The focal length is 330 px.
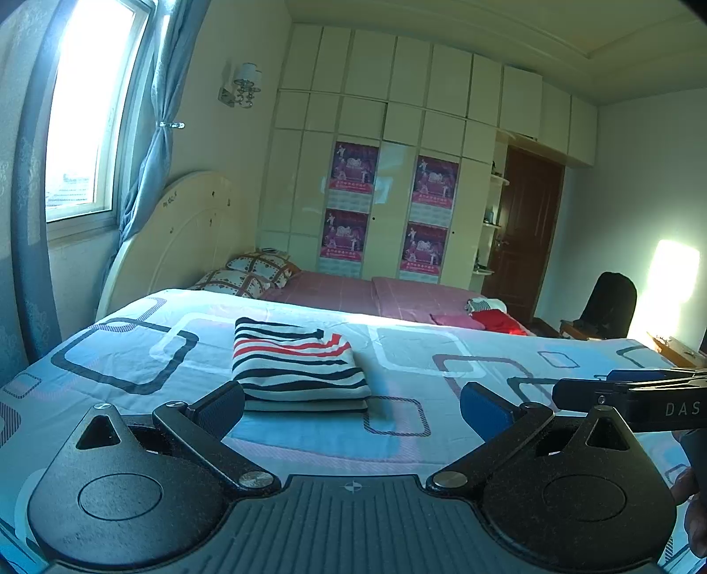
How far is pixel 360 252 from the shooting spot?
316.2cm

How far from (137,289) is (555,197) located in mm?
4292

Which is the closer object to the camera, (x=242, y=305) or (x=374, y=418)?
(x=374, y=418)

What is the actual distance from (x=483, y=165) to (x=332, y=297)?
82.43 inches

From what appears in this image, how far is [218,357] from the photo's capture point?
0.61 m

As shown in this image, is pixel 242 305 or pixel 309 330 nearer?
pixel 309 330

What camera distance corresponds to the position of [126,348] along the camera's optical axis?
0.55 m

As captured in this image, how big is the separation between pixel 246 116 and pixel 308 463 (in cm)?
247.9

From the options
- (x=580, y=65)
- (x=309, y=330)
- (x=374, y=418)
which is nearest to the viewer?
(x=374, y=418)

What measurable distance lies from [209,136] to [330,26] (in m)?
1.98

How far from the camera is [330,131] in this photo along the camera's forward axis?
9.064 feet

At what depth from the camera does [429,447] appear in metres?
0.47

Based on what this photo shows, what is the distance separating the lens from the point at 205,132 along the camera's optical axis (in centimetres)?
156.8

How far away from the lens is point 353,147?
2.82 meters

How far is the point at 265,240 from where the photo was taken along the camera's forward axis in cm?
308.6

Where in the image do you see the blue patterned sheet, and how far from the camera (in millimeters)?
(132, 353), 545 millimeters

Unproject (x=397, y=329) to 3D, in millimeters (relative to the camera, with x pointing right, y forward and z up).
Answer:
(122, 928, -67)

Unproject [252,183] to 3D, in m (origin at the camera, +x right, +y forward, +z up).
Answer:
(-0.874, 2.637, 1.057)
